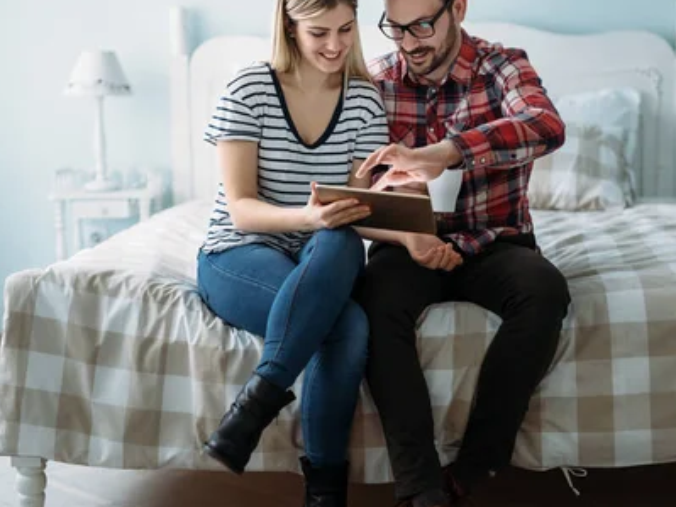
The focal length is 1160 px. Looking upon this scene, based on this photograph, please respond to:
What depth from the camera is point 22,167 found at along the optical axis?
14.0 feet

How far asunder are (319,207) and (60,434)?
70 cm

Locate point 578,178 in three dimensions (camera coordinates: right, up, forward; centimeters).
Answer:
(76, 24, 364)

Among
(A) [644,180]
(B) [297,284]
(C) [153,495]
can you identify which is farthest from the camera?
(A) [644,180]

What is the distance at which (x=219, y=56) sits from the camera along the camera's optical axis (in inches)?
164

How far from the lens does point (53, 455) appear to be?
2.32 meters

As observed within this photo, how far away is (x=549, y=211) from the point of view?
363cm

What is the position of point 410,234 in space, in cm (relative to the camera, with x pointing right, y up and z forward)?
(15, 4, 230)

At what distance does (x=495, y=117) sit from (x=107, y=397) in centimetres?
98

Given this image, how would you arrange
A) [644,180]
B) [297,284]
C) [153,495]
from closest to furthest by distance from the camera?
[297,284] < [153,495] < [644,180]

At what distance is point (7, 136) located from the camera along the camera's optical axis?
14.0 ft

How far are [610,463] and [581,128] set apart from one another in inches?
68.1

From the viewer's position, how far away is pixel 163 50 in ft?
13.9

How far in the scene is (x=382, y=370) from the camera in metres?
2.16

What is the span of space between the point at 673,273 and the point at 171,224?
4.99 ft

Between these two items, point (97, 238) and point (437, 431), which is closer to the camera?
point (437, 431)

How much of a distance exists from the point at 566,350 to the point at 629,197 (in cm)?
156

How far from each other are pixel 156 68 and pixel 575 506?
2434 mm

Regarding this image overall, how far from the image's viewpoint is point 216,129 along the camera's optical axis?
2300mm

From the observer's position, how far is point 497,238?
2389mm

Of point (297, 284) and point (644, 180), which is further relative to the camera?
point (644, 180)

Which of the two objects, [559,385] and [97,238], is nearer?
[559,385]

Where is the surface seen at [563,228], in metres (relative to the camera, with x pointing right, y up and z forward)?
(0.63, 0.07, 3.20)
